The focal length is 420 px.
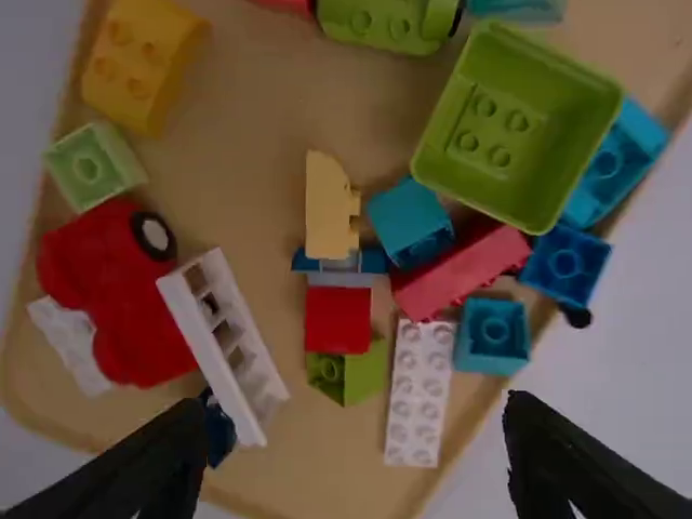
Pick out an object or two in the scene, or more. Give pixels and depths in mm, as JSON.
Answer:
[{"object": "white railing", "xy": [222, 346], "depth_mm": 211}, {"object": "green block", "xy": [347, 373], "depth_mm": 219}, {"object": "green open box", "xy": [516, 129], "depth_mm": 180}, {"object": "red block", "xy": [338, 318], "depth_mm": 215}, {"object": "blue block", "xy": [566, 263], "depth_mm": 199}, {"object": "long white plate", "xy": [418, 395], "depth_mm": 241}]

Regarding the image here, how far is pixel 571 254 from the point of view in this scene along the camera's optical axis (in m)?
0.197

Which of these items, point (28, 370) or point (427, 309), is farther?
point (28, 370)

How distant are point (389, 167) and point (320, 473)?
197mm

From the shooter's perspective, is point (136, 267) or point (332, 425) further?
point (332, 425)

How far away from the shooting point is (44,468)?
0.281 meters

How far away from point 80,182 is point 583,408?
11.96 inches

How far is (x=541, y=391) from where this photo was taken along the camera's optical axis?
251mm

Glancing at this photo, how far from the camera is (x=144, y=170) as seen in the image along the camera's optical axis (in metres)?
0.216

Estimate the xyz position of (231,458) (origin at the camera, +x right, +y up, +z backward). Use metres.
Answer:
(-0.080, -0.126, -0.270)

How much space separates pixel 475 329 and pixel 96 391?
0.741ft

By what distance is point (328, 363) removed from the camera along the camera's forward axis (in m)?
0.229

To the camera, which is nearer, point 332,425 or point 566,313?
point 566,313

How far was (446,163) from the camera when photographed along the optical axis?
18.4cm

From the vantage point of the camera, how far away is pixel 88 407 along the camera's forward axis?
0.263 meters

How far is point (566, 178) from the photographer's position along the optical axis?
17.3 cm

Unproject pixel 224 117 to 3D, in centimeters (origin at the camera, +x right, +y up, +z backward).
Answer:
(-6.6, 7.3, -21.1)

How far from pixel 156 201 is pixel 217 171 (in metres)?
0.038
